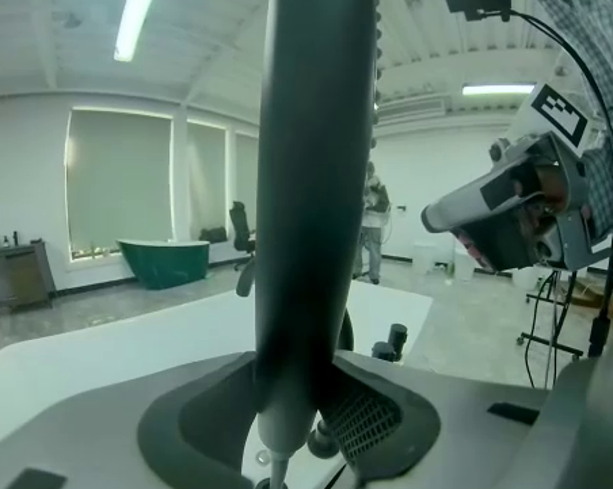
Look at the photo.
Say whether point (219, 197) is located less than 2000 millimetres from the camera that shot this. no
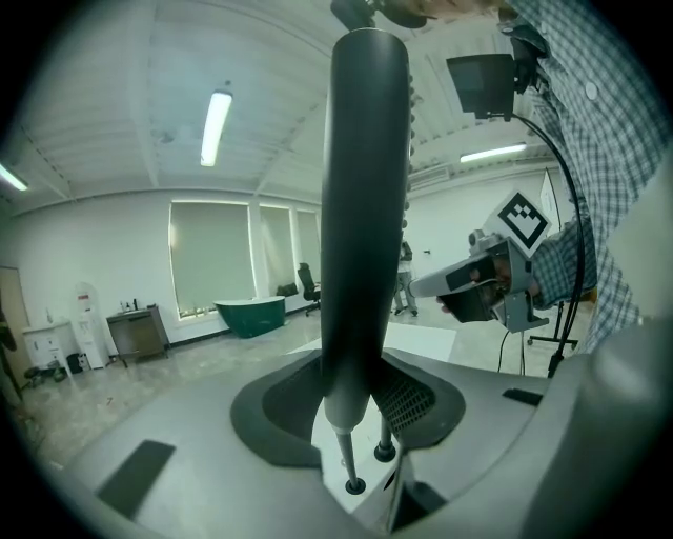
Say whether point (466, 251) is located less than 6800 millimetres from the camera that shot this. yes
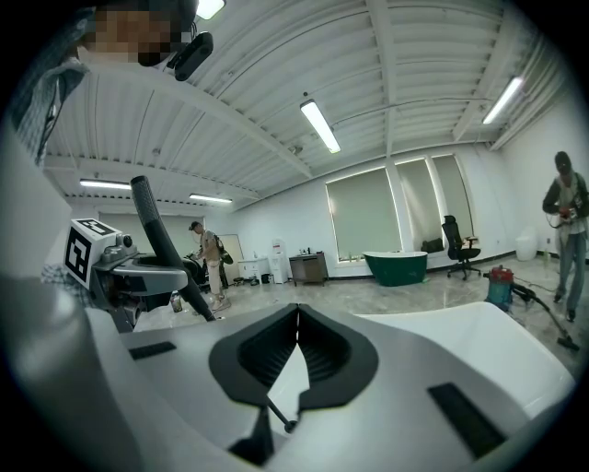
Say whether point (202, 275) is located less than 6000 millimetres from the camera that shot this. yes
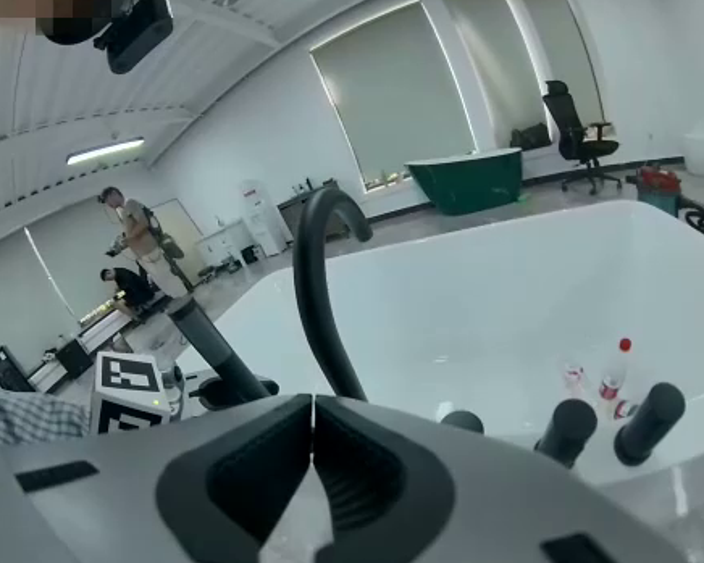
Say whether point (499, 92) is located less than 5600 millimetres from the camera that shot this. yes
